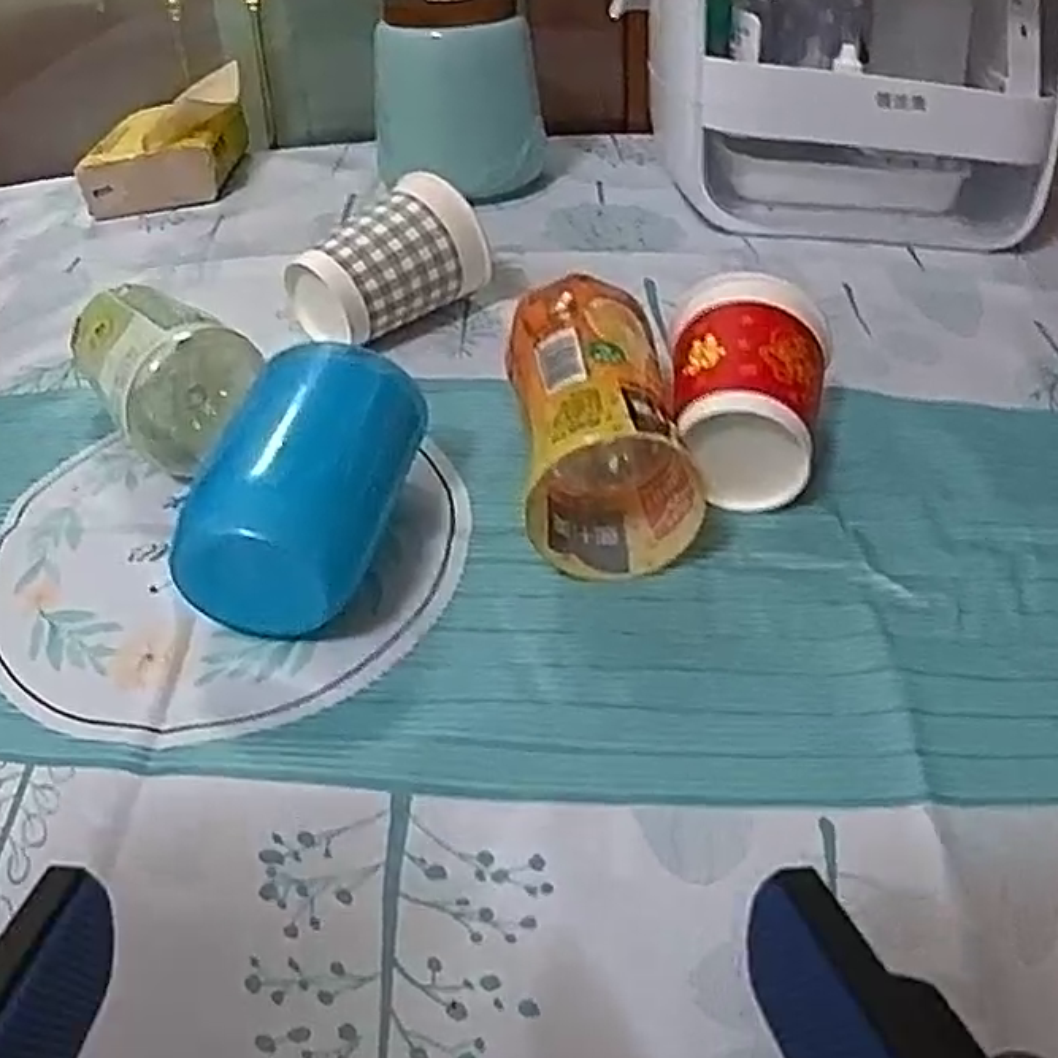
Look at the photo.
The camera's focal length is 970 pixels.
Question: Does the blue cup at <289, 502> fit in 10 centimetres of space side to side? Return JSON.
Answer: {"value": true}

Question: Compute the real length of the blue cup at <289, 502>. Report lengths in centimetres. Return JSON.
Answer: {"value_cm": 11.3}

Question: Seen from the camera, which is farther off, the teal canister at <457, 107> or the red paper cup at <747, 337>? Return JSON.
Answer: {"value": "teal canister"}

